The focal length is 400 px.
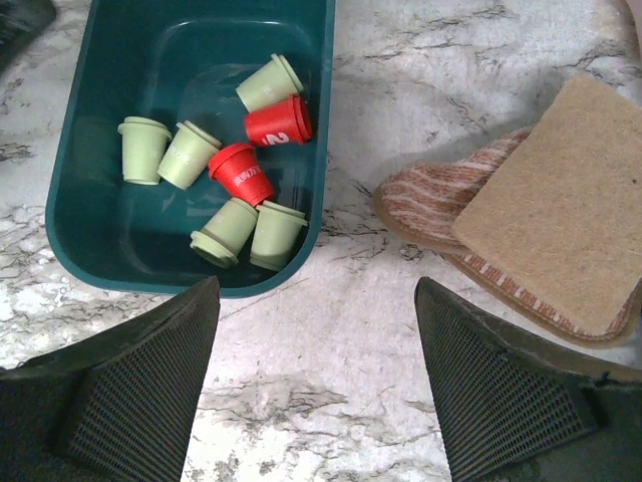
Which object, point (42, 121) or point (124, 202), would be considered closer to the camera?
point (124, 202)

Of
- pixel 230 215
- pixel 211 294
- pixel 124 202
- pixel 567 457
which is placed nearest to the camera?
pixel 567 457

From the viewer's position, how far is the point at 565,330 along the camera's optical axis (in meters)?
0.24

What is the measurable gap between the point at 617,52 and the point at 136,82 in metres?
0.38

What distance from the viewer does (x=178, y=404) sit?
10.6 cm

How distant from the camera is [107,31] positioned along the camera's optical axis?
0.887ft

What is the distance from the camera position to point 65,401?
2.38 inches

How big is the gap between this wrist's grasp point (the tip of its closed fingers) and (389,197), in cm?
13.1

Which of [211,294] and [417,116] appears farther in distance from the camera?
[417,116]

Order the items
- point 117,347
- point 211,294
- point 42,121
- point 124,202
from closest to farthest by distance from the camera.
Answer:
point 117,347
point 211,294
point 124,202
point 42,121

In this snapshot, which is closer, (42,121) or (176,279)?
(176,279)

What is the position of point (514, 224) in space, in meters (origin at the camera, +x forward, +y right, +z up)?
(0.235, 0.114, 0.011)

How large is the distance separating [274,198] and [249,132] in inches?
1.98

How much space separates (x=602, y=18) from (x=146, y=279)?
1.341 feet

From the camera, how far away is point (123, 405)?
78 millimetres

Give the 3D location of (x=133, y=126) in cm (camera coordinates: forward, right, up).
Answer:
(27.2, -13.2, 8.2)

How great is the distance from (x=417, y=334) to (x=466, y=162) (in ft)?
0.40

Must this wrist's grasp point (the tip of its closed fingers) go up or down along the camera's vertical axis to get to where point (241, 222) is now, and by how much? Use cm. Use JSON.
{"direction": "up", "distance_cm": 3.2}

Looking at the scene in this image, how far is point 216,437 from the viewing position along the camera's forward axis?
0.864ft

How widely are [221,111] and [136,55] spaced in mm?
77

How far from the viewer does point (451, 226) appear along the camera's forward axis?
0.24 m

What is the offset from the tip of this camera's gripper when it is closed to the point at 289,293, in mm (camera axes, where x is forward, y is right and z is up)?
(133, -18, -18)

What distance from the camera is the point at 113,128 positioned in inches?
11.09

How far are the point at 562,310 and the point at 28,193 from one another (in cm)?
38.3

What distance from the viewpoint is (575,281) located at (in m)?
0.22

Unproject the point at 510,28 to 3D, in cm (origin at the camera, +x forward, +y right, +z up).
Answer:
(32.1, 15.4, 17.7)

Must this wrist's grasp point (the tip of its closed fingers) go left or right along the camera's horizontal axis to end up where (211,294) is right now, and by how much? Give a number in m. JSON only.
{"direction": "left", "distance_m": 0.033}
